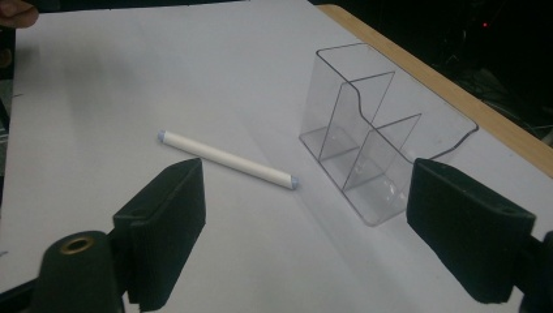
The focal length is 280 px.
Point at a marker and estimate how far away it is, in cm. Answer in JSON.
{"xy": [226, 159], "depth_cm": 26.9}
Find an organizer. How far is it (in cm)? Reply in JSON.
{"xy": [377, 131], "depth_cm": 20.6}
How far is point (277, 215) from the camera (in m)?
0.25
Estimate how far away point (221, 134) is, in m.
0.31
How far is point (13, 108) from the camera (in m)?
0.29
